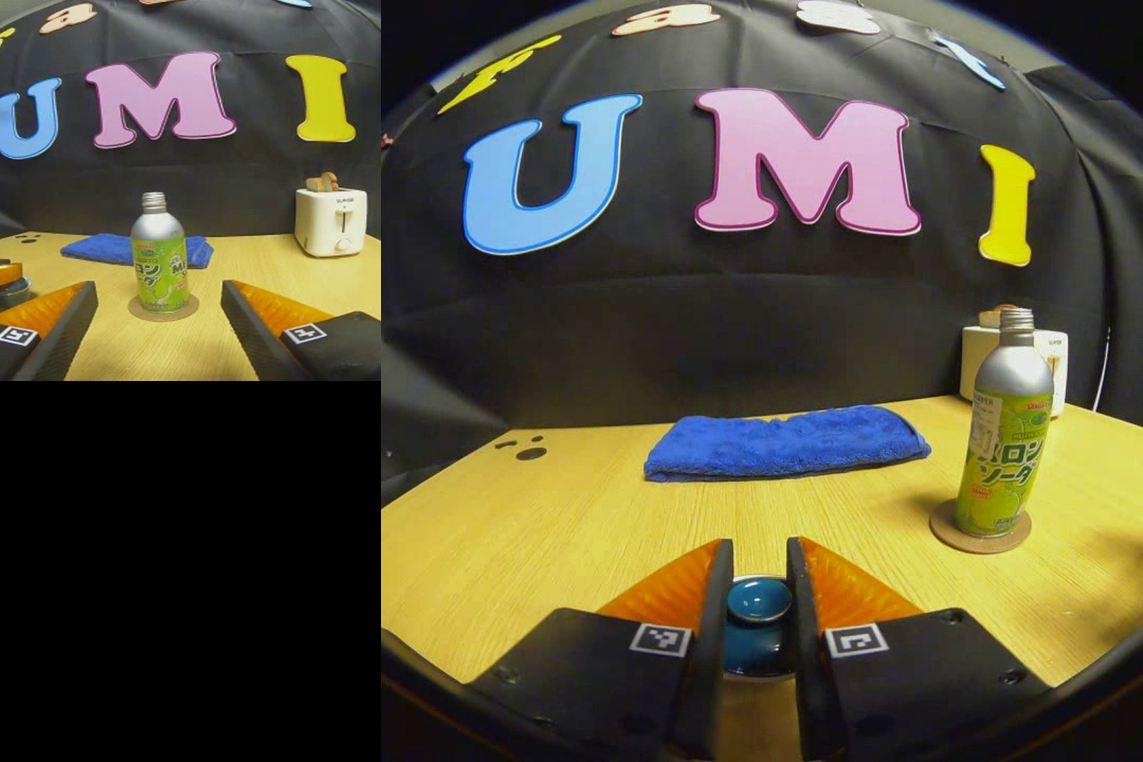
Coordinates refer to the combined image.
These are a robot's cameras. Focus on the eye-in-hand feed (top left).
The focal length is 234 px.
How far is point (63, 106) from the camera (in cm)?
56.7
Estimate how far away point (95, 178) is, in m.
0.622
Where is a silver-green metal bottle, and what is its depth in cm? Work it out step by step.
Location: (160, 259)
Edge pixels: (132, 255), (186, 250)
Size in the image = sqrt((186 - 132)^2 + (255 - 250)^2) = 54 px
Real size ≈ 6.4 cm
Depth = focal length * real size / size in the image = 234 * 6.4 / 54 = 27.7 cm
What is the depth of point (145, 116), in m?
0.536
